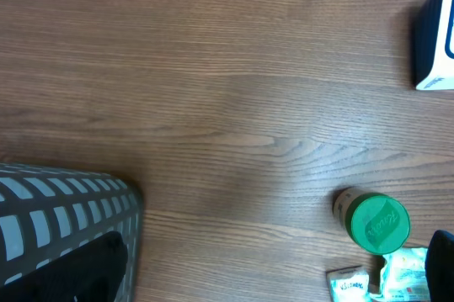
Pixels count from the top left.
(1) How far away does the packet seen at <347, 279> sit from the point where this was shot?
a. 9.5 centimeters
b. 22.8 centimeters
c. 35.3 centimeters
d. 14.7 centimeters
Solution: c
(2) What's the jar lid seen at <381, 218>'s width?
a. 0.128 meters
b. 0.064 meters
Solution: b
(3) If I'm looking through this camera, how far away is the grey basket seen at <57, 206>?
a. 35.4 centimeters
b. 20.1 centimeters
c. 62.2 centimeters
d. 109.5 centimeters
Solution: b
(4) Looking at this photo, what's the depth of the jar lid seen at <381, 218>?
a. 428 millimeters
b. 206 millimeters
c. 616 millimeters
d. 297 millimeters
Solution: d
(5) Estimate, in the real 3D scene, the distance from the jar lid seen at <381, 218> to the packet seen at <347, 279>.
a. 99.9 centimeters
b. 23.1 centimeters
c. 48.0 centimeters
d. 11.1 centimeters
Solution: d
